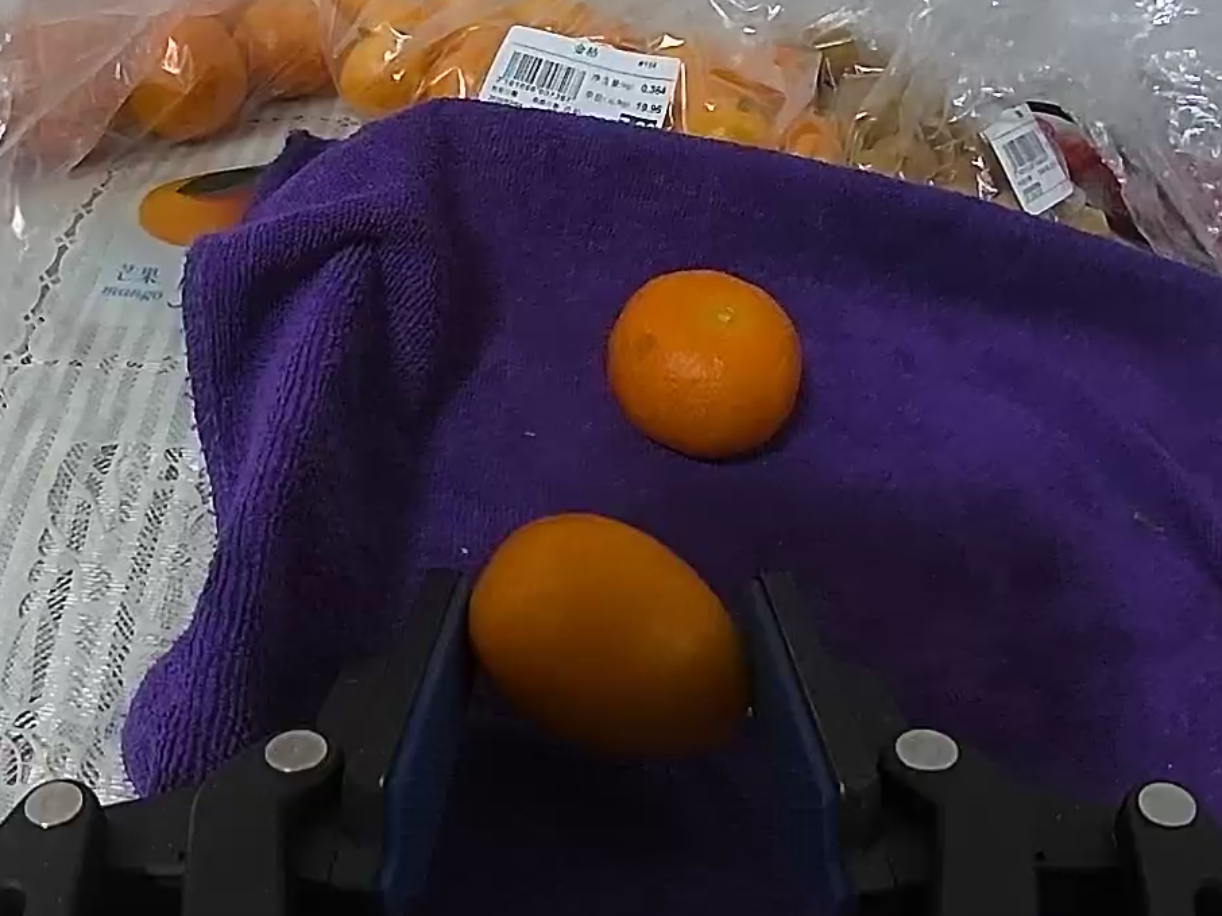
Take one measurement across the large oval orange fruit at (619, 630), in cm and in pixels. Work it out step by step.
Physical size ≈ 3.0 cm
Edge pixels: (556, 733), (670, 550)
Apparent size = √((670 - 556)² + (733 - 550)²) = 216 px
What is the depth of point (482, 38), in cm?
24.7
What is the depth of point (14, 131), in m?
0.170
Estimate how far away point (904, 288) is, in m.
0.220
